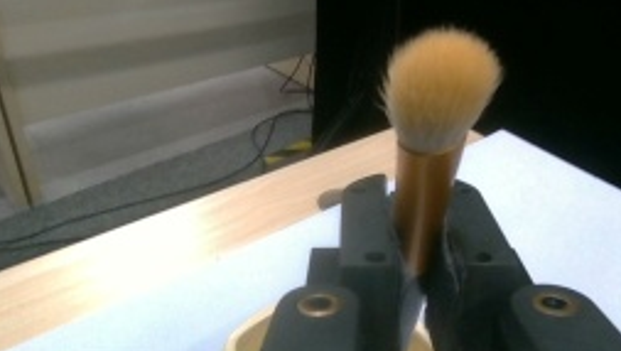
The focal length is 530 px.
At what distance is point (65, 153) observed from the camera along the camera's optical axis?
5.428ft

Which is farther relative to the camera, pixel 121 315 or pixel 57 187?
pixel 57 187

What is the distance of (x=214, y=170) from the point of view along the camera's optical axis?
1.744m

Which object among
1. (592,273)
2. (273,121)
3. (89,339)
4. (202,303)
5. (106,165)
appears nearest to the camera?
(89,339)

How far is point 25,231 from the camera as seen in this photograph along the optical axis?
1.441 metres

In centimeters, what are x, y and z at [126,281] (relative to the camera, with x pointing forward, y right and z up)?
(42.3, -14.2, -8.2)

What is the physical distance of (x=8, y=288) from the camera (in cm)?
41.3

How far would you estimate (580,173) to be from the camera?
0.567 metres

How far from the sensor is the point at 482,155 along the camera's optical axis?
58.4cm

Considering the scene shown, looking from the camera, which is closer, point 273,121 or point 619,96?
point 619,96

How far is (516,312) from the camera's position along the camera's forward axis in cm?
6.4

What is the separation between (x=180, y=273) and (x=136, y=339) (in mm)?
64

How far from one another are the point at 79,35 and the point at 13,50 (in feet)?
0.502

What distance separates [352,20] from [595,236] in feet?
3.491

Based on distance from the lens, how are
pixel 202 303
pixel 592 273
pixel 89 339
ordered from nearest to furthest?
pixel 89 339 → pixel 202 303 → pixel 592 273

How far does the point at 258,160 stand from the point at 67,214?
1.975 feet

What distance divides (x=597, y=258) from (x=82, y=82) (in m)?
1.331

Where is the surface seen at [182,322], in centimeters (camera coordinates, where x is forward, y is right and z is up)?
(36.7, -8.6, -10.0)

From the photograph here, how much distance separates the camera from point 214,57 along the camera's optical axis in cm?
167.3

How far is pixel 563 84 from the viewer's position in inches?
43.78

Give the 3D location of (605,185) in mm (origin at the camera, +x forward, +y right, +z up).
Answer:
(552, 321, -11)

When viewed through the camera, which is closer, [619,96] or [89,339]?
[89,339]

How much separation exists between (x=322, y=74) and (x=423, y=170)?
143.9 centimetres
